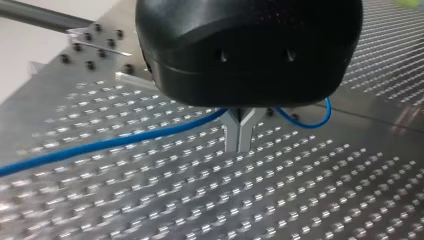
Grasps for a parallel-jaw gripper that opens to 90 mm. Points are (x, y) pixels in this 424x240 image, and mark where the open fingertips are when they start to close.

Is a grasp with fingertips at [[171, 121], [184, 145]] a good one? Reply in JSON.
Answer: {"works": true}

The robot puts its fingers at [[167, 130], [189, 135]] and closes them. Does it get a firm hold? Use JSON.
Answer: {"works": false, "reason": "slips"}

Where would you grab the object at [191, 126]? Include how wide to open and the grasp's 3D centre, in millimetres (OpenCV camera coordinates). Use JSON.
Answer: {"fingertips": [[167, 123], [181, 144]], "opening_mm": 30, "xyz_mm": [-39, 4, 290]}

